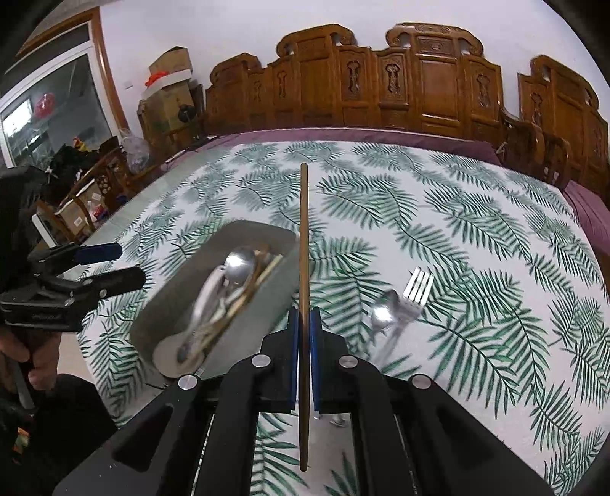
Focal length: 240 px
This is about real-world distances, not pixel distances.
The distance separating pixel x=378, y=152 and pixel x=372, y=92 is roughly 780 mm.
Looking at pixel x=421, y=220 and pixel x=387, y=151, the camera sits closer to pixel x=421, y=220.
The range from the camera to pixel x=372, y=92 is 988 mm.
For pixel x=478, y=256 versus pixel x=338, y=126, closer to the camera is pixel x=478, y=256.
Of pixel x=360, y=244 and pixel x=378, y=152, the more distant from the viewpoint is pixel x=378, y=152.
